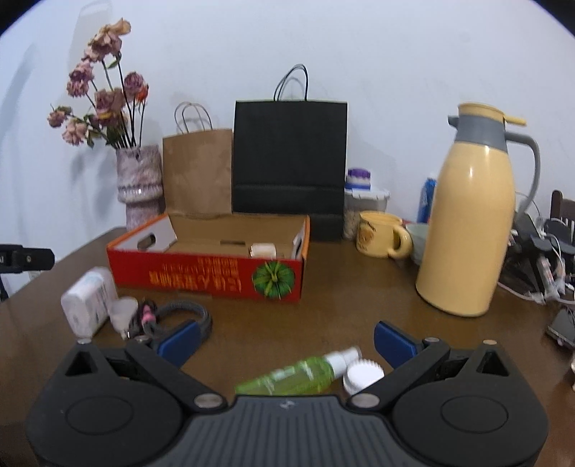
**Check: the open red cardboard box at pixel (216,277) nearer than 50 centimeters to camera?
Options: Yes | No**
Yes

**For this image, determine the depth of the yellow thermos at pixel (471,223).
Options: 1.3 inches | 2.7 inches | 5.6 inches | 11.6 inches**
11.6 inches

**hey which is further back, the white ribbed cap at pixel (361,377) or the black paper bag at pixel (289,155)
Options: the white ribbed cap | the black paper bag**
the black paper bag

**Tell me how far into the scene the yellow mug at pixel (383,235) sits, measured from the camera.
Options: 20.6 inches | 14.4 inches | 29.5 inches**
20.6 inches

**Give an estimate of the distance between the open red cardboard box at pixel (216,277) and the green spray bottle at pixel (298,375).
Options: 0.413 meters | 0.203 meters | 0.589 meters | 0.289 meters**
0.203 meters

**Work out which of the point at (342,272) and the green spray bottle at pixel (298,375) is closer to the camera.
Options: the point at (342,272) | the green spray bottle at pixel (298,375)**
the green spray bottle at pixel (298,375)

